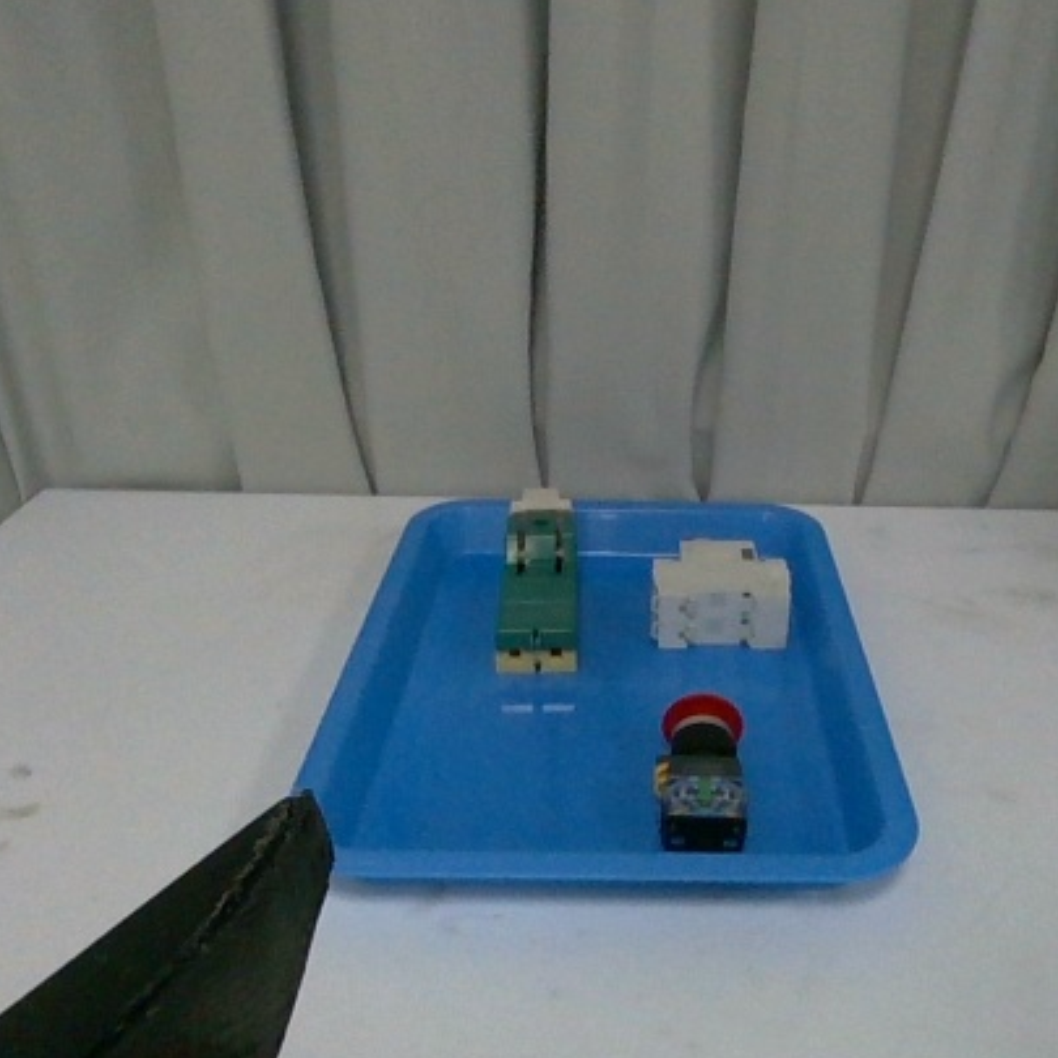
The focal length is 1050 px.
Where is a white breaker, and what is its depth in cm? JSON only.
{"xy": [719, 596], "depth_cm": 57.7}
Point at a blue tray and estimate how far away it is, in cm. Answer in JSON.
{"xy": [450, 769], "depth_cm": 50.2}
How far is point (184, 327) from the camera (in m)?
0.67
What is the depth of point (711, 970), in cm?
40.6
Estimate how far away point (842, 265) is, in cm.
64.1
